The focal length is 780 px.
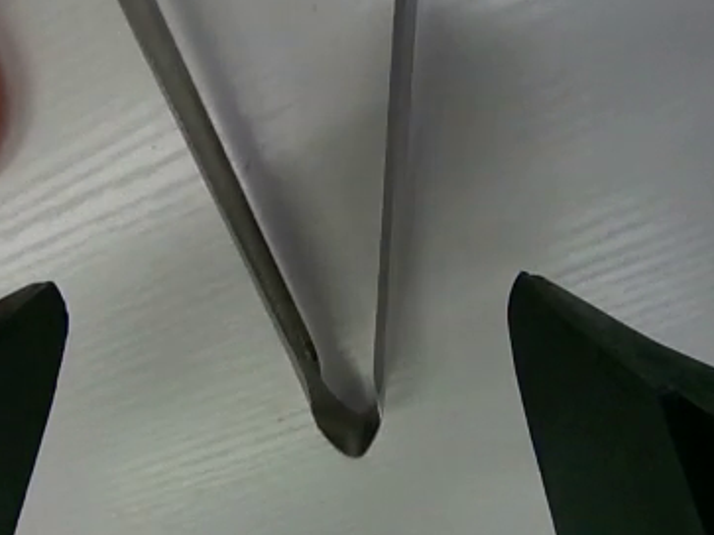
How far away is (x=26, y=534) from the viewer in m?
0.26

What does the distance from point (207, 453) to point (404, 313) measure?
7.8cm

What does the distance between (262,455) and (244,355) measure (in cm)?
3.3

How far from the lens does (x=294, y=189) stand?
0.22m

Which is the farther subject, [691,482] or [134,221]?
[134,221]

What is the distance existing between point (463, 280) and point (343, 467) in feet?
0.23

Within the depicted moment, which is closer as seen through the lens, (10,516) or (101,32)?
(10,516)

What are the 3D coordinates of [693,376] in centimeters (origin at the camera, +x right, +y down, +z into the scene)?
(4.1, 1.3, 9.8)

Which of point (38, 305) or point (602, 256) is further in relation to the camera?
point (602, 256)

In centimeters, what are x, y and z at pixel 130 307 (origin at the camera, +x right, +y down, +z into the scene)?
(-7.0, 1.2, 23.7)

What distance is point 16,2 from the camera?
0.21 metres

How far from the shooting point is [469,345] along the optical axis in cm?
23.0

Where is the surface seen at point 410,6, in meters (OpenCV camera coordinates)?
(0.014, -0.070, 0.205)

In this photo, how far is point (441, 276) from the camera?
0.739 feet

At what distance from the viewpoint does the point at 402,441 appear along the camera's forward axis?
0.24 meters

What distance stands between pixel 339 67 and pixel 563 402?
0.12m

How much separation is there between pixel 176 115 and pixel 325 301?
2.74 inches

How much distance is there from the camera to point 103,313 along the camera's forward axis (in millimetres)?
239

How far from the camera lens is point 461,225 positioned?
221mm

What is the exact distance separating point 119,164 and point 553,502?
155 millimetres

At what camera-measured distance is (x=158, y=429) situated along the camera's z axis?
248 millimetres

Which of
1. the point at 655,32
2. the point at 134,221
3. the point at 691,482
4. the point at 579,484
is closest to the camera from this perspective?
the point at 691,482

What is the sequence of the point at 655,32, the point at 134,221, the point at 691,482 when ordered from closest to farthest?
the point at 691,482 → the point at 655,32 → the point at 134,221
